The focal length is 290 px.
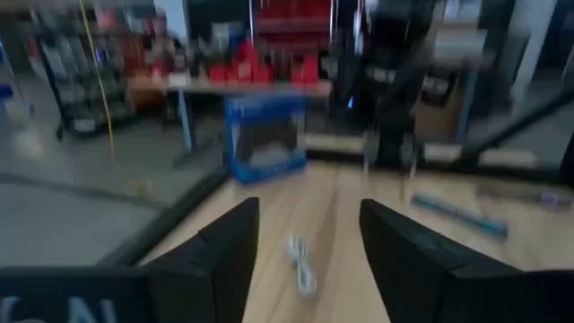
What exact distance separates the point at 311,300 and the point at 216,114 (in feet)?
13.111

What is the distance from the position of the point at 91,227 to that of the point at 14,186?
126.6 cm

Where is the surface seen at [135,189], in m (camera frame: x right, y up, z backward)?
(-1.310, -0.216, -2.467)

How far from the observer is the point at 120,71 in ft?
13.066

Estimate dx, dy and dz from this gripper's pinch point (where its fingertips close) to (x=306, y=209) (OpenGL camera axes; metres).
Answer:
(0.023, -0.068, -0.452)

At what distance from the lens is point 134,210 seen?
7.109 ft

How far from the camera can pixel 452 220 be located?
52.0 centimetres

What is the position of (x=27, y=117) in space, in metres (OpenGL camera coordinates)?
(-3.659, 0.663, -4.011)

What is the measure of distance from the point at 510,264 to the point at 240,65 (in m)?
2.259

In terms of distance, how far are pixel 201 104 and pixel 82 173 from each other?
5.537ft

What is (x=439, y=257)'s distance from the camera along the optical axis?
0.065m

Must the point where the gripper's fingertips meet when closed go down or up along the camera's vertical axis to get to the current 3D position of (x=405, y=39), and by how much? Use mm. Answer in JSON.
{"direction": "up", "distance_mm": 185}

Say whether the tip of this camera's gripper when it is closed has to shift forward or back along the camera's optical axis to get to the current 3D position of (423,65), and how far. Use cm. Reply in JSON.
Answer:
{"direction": "forward", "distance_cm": 26.0}

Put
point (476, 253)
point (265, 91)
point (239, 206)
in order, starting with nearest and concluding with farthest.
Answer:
point (476, 253), point (239, 206), point (265, 91)

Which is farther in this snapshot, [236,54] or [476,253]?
[236,54]

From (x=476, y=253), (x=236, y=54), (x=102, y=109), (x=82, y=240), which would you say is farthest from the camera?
(x=102, y=109)

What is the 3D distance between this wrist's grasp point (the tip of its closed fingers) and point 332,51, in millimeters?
357

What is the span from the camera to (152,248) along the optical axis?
1.536 feet

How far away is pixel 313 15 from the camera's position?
3.525 m

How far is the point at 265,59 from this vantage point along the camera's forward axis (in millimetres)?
2460

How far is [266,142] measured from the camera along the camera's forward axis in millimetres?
662

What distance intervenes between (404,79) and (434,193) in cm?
33.4

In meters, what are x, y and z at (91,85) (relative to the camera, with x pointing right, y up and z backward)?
(-2.622, 1.048, -3.820)

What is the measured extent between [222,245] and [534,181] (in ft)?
2.613

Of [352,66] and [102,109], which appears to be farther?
[102,109]

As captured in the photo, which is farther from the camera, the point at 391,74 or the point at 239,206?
the point at 391,74

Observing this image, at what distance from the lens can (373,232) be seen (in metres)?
0.094
